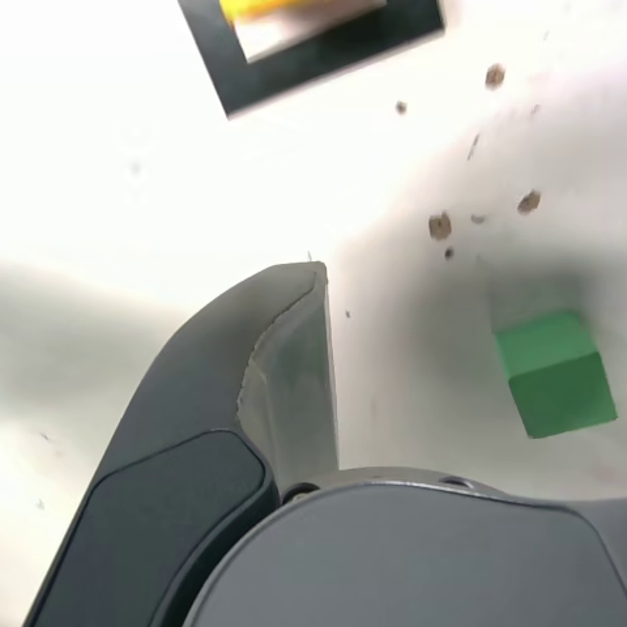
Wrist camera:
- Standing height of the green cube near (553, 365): 0.04 meters
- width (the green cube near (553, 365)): 0.04 meters
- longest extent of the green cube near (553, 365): 0.06 meters
